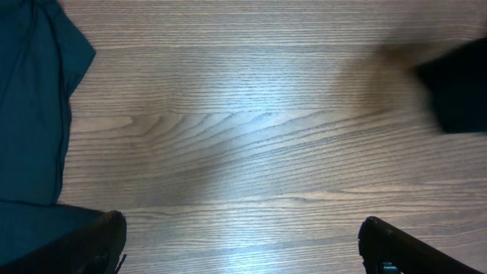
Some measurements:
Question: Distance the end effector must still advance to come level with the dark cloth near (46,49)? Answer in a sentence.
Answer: Projected onto the approach axis, the distance from the fingertips to the dark cloth near (46,49) comes to 22.7 cm.

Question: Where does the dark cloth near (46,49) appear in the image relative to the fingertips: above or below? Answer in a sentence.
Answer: The dark cloth near (46,49) appears above the fingertips in the image.

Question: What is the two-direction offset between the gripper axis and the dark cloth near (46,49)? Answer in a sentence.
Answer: Lining up the fingers on the dark cloth near (46,49) means moving them 22.8 cm left and 3.9 cm up.

